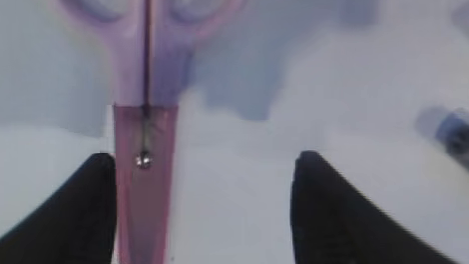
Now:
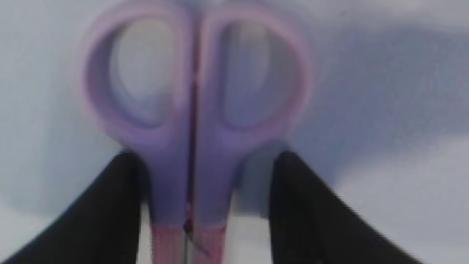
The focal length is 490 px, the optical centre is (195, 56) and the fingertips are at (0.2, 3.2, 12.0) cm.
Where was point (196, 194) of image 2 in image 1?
[151, 79]
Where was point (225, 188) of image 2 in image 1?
[175, 73]
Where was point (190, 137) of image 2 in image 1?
[145, 29]
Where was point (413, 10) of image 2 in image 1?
out of view
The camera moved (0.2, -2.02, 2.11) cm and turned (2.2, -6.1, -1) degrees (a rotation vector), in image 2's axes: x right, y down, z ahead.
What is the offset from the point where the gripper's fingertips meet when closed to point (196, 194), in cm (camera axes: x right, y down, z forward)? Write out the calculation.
Match in image 1: (151, 79)
Lens distortion: small
Corrected for the turn = (151, 79) rotated by (-2.2, 6.1, 1) degrees = (203, 97)
Disparity in y = 97 - 194 = -97 px
Pixels from centre = 97 - 56 = 41 px
Depth = (focal length * move down - pixels from centre * move ahead) / disparity = (490 * (-2.02) - 41 * 2.11) / (-97) = (-989.8 - 86.51) / (-97) = -1076.31 / (-97) = 11.1 cm
Right of the camera = (x - centre x) * depth / focal length = (196 - 195) * 11.1 / 490 = 0.0 cm
Down from the camera = (y - centre y) * depth / focal length = (194 - 56) * 11.1 / 490 = 3.1 cm
From the fingertips = (right, down, depth) - fingertips = (0.0, 3.1, 11.1) - (0.2, 3.2, 12.0) = (-0.2, -0.1, -0.9) cm
Is that point where the fingertips would close? yes
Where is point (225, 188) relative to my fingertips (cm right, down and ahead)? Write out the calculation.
Match in image 1: (175, 73)
Lens distortion: small
Corrected for the turn = (175, 73) rotated by (-2.2, 6.1, 1) degrees = (227, 92)
Disparity in y = 92 - 188 = -96 px
Pixels from centre = 92 - 56 = 36 px
Depth = (focal length * move down - pixels from centre * move ahead) / disparity = (490 * (-2.02) - 36 * 2.11) / (-96) = (-989.8 - 75.96) / (-96) = -1065.76 / (-96) = 11.1 cm
Right of the camera = (x - centre x) * depth / focal length = (225 - 195) * 11.1 / 490 = 0.7 cm
Down from the camera = (y - centre y) * depth / focal length = (188 - 56) * 11.1 / 490 = 3.0 cm
From the fingertips = (right, down, depth) - fingertips = (0.7, 3.0, 11.1) - (0.2, 3.2, 12.0) = (0.5, -0.2, -0.9) cm
Is that point where the fingertips would close? yes
